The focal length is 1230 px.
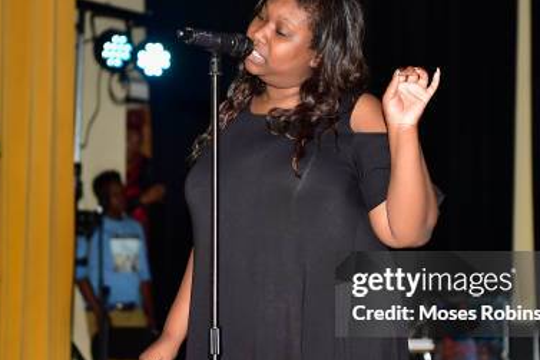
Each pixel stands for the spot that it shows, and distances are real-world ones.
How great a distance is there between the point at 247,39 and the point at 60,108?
3180 mm

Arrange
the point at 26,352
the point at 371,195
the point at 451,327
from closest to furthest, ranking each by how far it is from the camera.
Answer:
the point at 371,195
the point at 26,352
the point at 451,327

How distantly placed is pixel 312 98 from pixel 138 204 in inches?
196

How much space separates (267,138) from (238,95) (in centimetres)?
19

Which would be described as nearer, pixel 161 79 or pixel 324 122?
pixel 324 122

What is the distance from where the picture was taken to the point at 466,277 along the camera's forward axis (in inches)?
266

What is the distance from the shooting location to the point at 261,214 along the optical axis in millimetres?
2210

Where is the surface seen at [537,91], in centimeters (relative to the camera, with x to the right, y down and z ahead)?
(166, -55, 768)

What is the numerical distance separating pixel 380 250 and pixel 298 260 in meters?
0.17

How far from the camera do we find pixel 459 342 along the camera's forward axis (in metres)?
7.04

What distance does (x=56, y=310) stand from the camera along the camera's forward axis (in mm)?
5233

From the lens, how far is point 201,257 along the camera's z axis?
227 cm

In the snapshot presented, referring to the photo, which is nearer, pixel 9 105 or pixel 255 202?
pixel 255 202

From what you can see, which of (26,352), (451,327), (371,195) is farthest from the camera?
(451,327)

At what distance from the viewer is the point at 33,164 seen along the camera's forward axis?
17.2 feet

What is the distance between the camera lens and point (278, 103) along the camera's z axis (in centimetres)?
234

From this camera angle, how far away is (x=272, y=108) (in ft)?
7.67

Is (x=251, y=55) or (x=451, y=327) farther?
(x=451, y=327)

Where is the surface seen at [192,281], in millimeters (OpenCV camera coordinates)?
(-146, 192, 2318)

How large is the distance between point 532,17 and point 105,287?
10.8ft

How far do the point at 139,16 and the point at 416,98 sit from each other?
5.21 m

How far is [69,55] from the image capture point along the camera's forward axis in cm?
530

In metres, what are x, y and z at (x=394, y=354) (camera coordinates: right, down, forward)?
(0.22, 0.31, 2.19)
